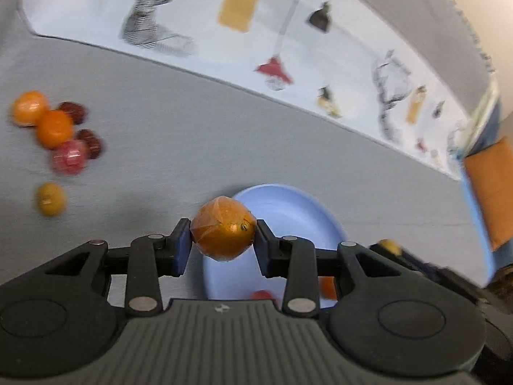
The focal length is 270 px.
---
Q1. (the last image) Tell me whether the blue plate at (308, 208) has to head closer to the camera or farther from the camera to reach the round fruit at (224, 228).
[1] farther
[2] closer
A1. 2

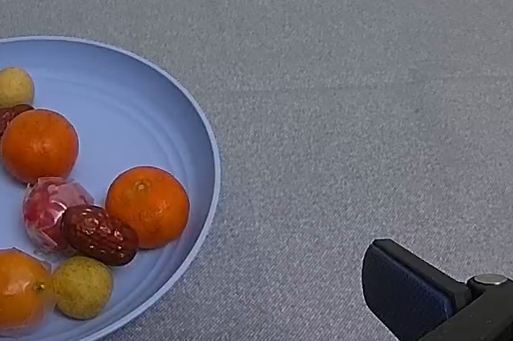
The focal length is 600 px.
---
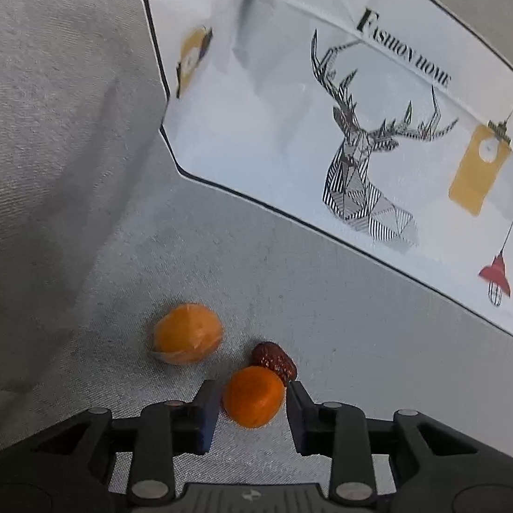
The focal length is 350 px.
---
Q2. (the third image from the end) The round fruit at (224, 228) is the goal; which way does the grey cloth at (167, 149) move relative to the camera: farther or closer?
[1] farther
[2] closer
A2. 2

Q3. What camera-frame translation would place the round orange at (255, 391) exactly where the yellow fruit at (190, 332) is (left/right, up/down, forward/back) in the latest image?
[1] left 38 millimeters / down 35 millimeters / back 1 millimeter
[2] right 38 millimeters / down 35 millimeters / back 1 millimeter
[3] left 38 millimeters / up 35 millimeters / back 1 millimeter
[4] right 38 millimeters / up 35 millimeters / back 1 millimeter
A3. 3

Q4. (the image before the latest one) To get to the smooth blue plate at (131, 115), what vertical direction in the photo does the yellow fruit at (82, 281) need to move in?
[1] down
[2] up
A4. 2

